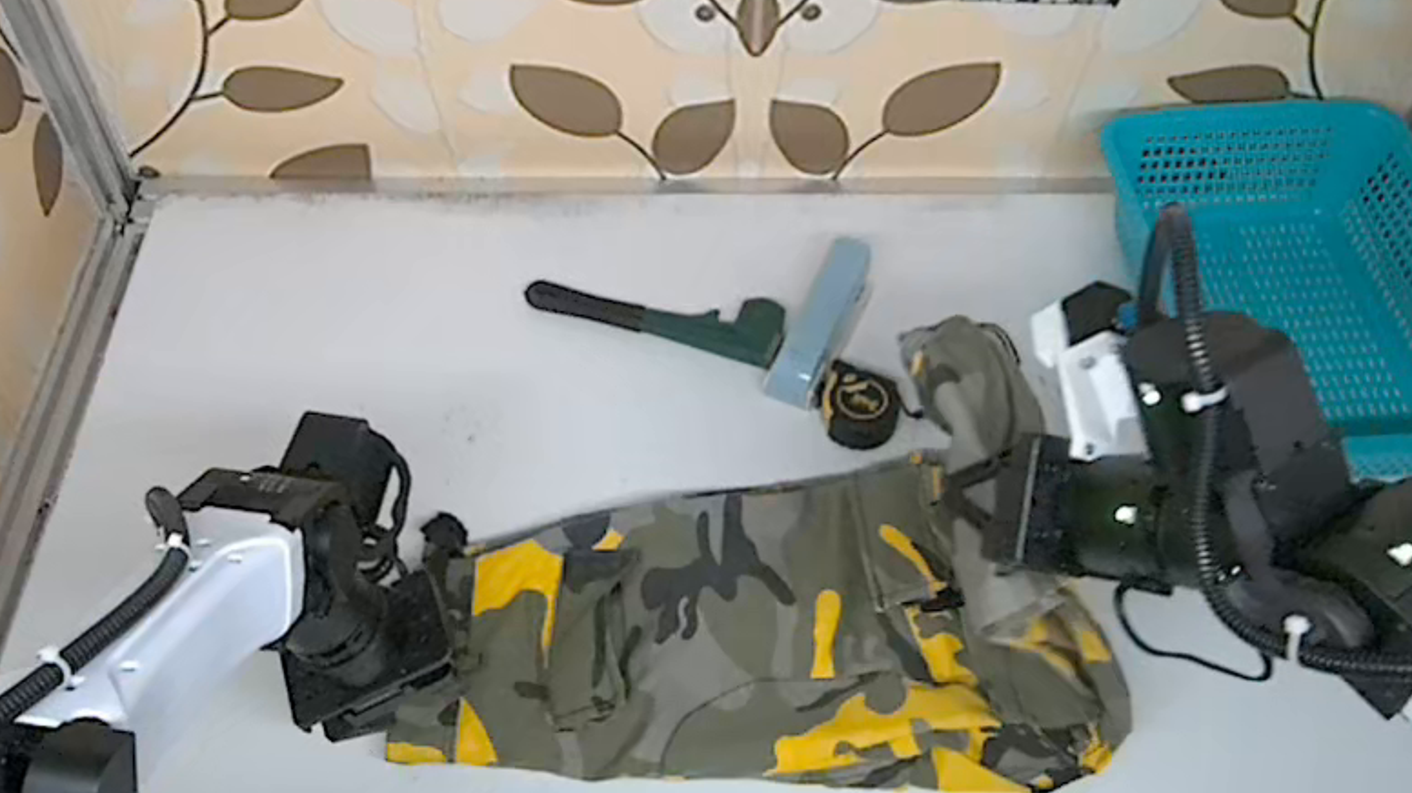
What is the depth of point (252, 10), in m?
1.120
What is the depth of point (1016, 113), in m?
1.204
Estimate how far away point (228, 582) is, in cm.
58.5
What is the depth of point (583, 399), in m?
1.130
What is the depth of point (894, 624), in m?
0.944
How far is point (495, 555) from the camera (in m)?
0.953
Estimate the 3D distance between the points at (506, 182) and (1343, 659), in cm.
89.9
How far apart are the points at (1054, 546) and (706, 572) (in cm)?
33.9
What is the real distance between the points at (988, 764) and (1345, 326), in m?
0.526
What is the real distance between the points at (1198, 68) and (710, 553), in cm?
62.1
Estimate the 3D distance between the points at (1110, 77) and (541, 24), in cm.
49.9
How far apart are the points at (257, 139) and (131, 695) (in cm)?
82.0
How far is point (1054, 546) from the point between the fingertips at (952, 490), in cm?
10.3
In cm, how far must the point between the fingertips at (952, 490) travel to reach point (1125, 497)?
13.8
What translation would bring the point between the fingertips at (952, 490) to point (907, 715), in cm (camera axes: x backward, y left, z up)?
-12.8, 0.3, -16.3
